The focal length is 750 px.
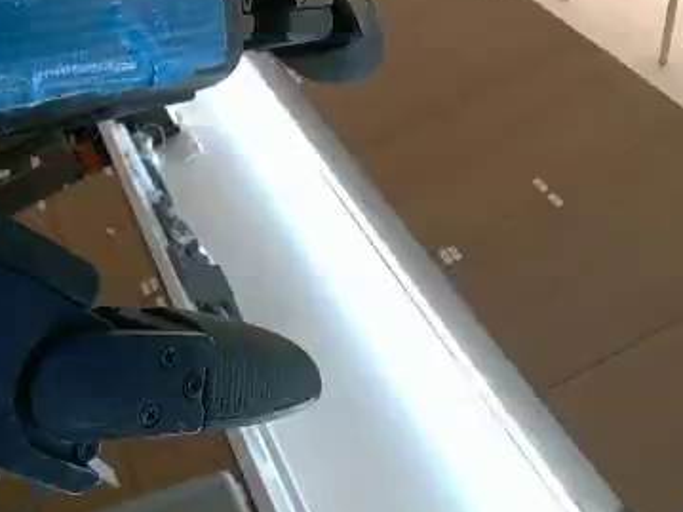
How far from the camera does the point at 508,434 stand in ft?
5.790

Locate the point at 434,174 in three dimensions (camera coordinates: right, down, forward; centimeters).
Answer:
(25.9, -23.5, 217.1)

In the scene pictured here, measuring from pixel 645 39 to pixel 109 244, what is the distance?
196.5cm

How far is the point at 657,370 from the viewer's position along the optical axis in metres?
1.697

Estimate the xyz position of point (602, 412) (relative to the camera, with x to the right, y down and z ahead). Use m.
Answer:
(0.543, 0.327, 1.673)

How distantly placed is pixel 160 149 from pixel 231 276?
2.494 ft

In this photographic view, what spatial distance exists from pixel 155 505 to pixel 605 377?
0.997 m

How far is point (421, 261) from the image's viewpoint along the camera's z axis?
6.873 feet

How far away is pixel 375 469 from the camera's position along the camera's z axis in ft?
6.456

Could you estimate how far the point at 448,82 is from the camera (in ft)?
7.796

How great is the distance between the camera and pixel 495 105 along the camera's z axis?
7.447 feet

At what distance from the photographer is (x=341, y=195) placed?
2313mm

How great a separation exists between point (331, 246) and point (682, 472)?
1.199 meters

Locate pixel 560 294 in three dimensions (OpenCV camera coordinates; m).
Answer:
(0.512, 0.088, 1.859)

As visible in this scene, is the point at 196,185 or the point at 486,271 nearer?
the point at 486,271

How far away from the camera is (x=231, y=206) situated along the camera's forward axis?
264.9 centimetres

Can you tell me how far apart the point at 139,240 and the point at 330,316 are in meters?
0.618

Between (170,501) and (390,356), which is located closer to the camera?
(170,501)

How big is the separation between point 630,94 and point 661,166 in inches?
11.12

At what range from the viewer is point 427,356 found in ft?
7.018

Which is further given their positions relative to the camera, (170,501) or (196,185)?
(196,185)
